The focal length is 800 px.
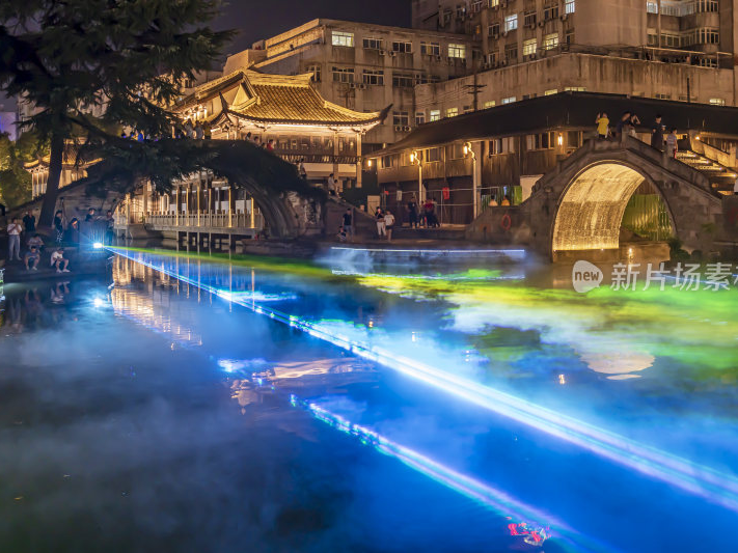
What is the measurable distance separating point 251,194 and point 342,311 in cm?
2585

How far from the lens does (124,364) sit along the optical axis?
1235 centimetres

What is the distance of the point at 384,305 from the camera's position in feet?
65.1

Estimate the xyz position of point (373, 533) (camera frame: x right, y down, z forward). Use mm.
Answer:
(32, 1945, 6040)

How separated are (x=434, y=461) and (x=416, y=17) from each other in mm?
74781

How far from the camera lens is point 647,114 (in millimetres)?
42856

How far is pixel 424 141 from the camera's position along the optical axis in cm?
4937

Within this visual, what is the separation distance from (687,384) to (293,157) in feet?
150

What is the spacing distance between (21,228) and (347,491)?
83.6 feet

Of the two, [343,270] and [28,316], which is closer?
[28,316]

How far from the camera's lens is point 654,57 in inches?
2284

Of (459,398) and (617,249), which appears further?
(617,249)

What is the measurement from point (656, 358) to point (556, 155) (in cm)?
2894

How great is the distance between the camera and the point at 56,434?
8.64 meters

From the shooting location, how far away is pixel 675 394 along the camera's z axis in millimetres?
10241

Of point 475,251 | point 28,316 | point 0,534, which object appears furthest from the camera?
point 475,251

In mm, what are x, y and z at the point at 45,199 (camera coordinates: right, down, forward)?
(-13366, -3172, 33313)

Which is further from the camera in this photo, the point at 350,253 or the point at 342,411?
the point at 350,253

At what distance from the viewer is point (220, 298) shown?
72.0ft

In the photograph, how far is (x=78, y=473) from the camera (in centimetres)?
737

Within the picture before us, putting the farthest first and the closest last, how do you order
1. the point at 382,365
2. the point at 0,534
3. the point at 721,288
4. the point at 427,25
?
the point at 427,25 > the point at 721,288 > the point at 382,365 > the point at 0,534

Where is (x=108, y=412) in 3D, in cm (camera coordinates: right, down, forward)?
(-307, 161, 951)

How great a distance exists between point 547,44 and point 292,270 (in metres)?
37.9
